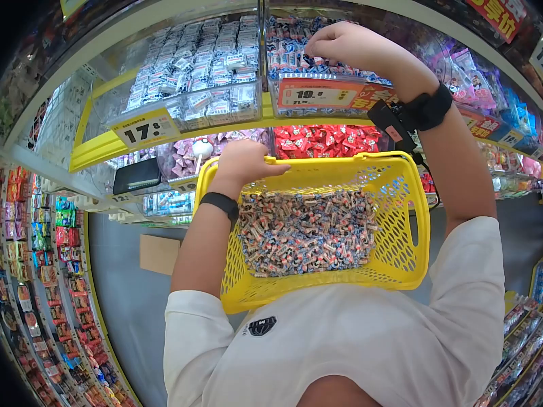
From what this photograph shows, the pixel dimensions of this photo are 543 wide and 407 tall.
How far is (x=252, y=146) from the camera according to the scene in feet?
1.228

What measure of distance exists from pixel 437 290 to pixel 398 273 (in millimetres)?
280

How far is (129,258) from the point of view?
1235mm

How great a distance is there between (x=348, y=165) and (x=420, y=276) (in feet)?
0.981

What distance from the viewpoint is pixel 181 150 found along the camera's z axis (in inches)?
17.66

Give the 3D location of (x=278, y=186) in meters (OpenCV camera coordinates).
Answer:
(0.016, -0.042, 0.503)

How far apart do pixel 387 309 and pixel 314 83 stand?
280mm

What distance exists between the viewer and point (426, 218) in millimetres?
365

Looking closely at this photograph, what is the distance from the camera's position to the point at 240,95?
0.251 meters

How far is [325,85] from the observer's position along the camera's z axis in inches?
8.10

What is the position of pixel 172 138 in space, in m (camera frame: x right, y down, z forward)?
(-0.147, -0.096, 0.270)

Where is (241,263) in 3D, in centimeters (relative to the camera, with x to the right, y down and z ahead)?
(-8.6, 16.6, 56.0)

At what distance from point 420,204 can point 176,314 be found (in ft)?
1.666

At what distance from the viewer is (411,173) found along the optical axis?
390 mm

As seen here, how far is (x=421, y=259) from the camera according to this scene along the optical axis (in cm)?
36.6

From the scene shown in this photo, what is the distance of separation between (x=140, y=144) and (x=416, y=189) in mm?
541

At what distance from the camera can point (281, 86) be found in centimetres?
20.8
